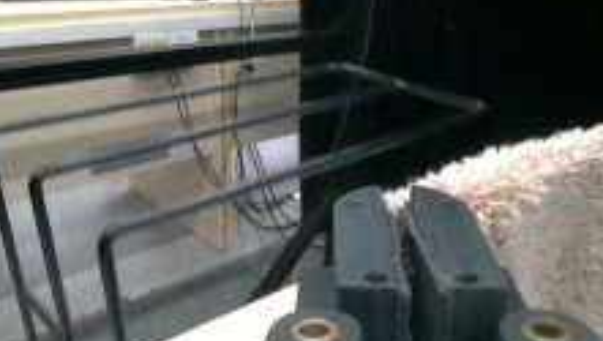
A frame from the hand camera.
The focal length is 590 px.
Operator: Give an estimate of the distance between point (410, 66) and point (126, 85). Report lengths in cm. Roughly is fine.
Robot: The distance is about 70 cm.
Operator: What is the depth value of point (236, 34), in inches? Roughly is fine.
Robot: The camera is 62 in from point (236, 34).
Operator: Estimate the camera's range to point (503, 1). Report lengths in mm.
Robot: About 1325 mm.
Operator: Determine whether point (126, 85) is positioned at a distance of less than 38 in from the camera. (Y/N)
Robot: N.
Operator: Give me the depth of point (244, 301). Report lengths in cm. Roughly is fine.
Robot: I'd say 158 cm.
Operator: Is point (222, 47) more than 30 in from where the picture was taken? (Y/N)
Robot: Y.
